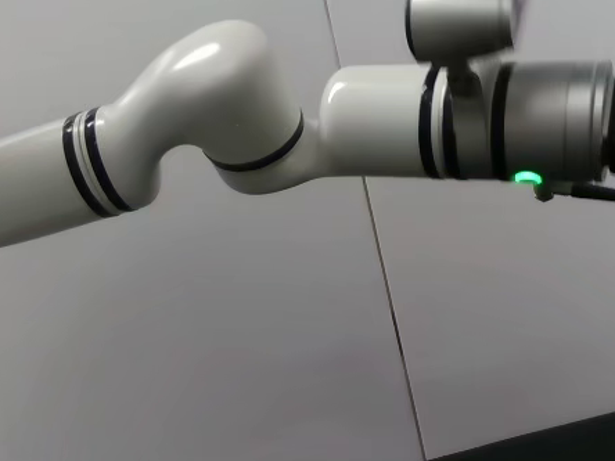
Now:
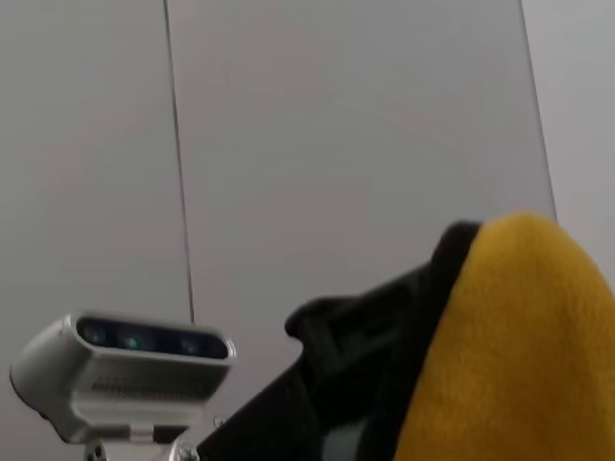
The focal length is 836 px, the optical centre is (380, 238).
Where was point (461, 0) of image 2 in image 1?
out of view
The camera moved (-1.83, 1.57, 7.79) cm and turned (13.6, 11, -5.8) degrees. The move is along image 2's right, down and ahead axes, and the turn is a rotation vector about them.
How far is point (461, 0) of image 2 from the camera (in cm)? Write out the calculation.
Same point in image 1: out of view, so can't triangulate
Depth ≈ 86.6 cm
